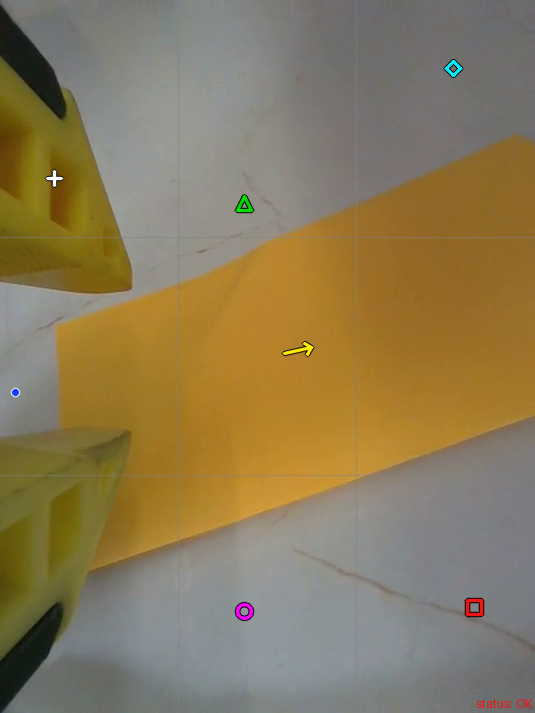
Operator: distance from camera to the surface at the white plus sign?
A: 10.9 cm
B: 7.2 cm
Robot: B: 7.2 cm
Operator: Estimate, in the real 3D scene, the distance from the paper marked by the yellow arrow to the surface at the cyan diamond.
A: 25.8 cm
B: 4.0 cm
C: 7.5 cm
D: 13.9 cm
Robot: D: 13.9 cm
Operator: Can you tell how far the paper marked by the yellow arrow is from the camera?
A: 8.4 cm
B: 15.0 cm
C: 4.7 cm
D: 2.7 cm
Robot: B: 15.0 cm
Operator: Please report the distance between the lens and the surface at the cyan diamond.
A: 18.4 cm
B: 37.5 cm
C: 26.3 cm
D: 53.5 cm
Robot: A: 18.4 cm
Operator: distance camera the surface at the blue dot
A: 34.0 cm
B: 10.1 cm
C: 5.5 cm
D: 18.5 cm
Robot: D: 18.5 cm
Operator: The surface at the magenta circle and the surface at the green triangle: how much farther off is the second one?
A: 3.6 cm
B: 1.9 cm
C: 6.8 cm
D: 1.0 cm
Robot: C: 6.8 cm
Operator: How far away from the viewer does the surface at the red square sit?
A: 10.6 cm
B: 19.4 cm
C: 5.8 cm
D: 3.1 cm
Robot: A: 10.6 cm
